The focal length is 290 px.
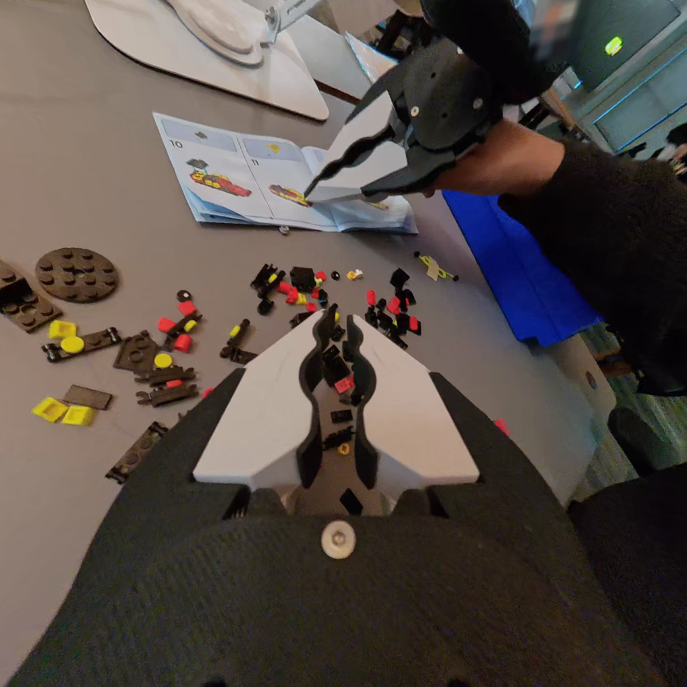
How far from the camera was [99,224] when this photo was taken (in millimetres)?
170

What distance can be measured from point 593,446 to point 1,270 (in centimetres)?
60.5

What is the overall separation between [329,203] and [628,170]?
24.6cm

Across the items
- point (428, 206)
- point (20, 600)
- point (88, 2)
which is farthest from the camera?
point (428, 206)

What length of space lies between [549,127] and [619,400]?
11.443ft

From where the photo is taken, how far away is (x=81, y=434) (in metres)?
0.132

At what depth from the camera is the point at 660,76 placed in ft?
14.980

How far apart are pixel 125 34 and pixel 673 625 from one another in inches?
23.25

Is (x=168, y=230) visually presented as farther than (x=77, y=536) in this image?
Yes

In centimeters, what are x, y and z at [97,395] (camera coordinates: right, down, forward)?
(-11.8, 2.5, 13.8)

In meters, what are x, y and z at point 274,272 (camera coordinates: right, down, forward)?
(-0.053, -0.055, 0.225)

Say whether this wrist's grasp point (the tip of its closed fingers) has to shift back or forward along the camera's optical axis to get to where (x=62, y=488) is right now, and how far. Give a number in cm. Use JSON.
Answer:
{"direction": "back", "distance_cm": 3.0}

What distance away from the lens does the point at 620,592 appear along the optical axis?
0.735 ft

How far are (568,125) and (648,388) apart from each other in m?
2.762

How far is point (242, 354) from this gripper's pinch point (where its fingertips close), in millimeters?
74

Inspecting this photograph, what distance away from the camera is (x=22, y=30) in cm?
18.8

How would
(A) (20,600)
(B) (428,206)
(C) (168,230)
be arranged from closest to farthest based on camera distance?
(A) (20,600) → (C) (168,230) → (B) (428,206)

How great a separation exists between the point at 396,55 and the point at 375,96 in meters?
3.042

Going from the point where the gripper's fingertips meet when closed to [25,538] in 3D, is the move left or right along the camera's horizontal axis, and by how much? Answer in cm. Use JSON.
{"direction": "left", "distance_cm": 12.4}

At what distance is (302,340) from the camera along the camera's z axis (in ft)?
0.361

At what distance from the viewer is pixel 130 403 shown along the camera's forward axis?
14.6cm

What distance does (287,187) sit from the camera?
0.266m

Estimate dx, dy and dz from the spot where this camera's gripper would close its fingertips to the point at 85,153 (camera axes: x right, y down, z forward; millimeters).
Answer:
(-162, -105, 28)

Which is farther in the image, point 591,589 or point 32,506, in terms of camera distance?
point 32,506

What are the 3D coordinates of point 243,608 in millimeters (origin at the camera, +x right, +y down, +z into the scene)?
(-15, 39, 43)

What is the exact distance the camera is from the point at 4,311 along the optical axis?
131 mm

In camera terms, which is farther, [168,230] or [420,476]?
[168,230]
